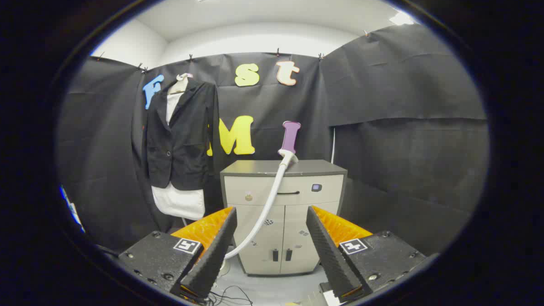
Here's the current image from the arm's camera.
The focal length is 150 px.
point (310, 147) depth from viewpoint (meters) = 1.080
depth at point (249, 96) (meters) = 1.032
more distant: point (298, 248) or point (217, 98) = point (217, 98)
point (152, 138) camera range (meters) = 0.577
